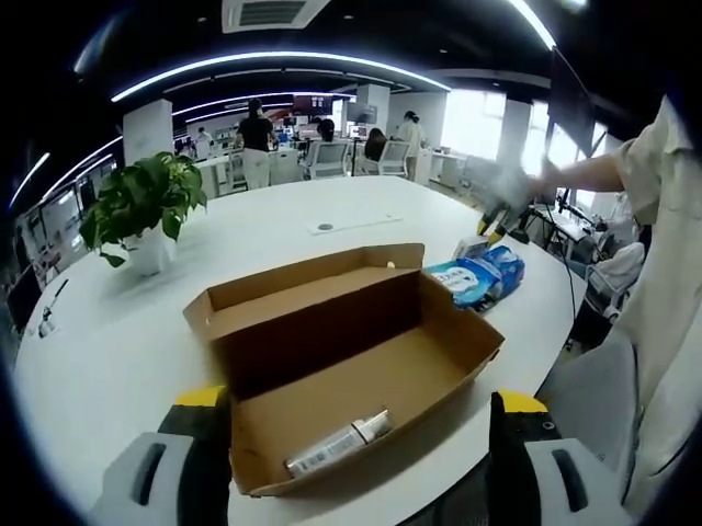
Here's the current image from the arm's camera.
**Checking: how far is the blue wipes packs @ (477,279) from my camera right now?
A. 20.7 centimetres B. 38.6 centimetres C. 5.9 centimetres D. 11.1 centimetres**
B

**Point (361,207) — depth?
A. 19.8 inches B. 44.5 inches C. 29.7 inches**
C

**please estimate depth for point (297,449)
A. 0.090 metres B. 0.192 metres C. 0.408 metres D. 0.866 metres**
B

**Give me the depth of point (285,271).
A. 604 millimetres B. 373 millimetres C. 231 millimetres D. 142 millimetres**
B

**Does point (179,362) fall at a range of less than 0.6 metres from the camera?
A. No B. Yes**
B

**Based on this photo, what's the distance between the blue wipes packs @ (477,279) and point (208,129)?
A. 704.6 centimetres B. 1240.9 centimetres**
A

